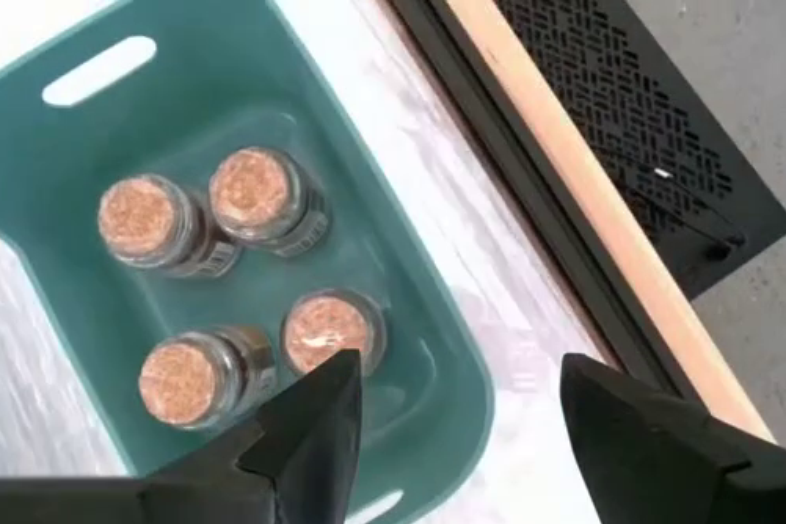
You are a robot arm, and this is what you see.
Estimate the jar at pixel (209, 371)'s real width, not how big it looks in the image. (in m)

0.053

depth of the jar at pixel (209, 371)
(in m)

0.192

